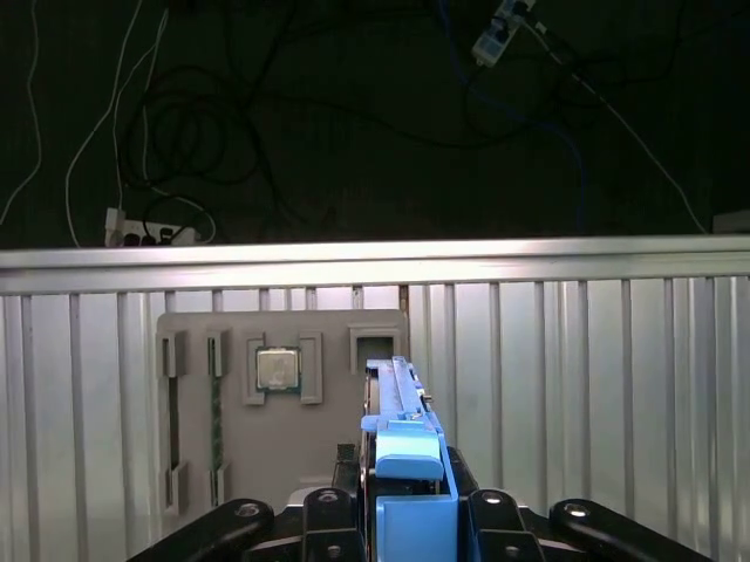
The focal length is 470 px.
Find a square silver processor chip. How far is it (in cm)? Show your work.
Position in the image: (277, 363)
Edge pixels: (257, 369), (300, 369)
Apparent size = 300 − 257 = 43 px
Physical size ≈ 3.5 cm
Distance = focal length × physical size / apparent size = 470 × 3.5 / 43 = 38.3 cm
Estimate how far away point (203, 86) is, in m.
1.213
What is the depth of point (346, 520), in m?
0.099
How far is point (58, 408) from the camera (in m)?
0.389
